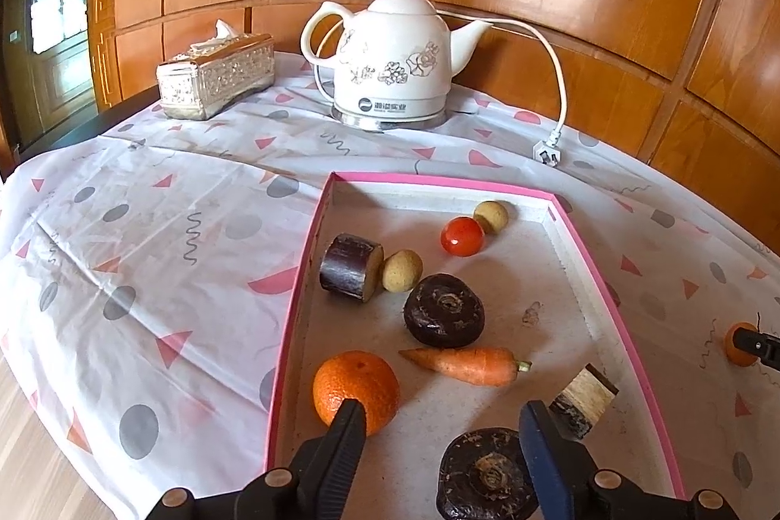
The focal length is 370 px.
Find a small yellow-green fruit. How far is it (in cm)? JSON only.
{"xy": [402, 268], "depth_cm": 20.5}
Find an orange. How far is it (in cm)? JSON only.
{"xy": [359, 375], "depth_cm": 14.2}
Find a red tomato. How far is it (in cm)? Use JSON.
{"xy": [462, 236], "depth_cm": 23.9}
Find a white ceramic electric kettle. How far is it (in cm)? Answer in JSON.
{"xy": [396, 62], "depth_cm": 32.5}
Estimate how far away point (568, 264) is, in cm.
26.1
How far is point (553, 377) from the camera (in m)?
0.202
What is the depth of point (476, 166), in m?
0.332
